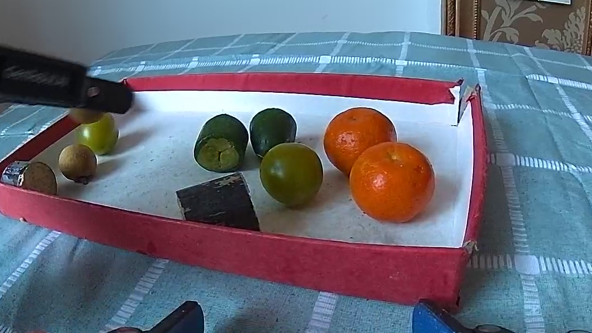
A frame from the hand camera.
Tell me whether the green tomato at 289,168 is left or right of the orange at 391,178 in the image. -> Left.
Could you work out how the orange at 391,178 must move to reach the red tray at 323,245, in terms of the camera's left/right, up/down and forward/back? I need it in cm. -> Left: 3.5 cm, down: 2.9 cm, back: 4.2 cm.
Is the green tomato at 289,168 under 7.7 cm across? -> Yes.
Is the orange at 391,178 narrow enough for gripper fingers that max out at 9 cm? -> Yes.
In the image, should the green tomato at 289,168 move up or down to reach the red tray at 323,245? -> Down.
